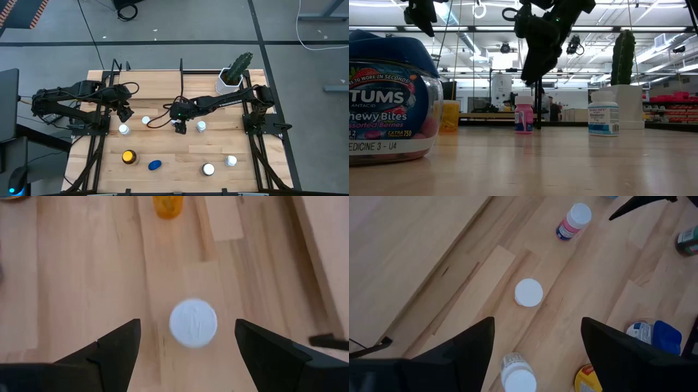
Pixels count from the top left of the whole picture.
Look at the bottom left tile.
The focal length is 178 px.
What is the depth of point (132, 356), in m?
0.091
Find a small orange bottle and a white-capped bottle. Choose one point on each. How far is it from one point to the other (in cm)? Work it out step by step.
Small orange bottle: at (167, 206), depth ≈ 21.3 cm
White-capped bottle: at (193, 323), depth ≈ 13.9 cm
Difference in the image plane ≈ 13.1 cm
Depth difference = 21.3 - 13.9 = 7.4 cm
Straight-line distance = √(difference in the image plane² + depth difference²) = √(13.1² + 7.4²) = 15.0 cm
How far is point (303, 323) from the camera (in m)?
0.218
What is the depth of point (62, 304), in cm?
21.8
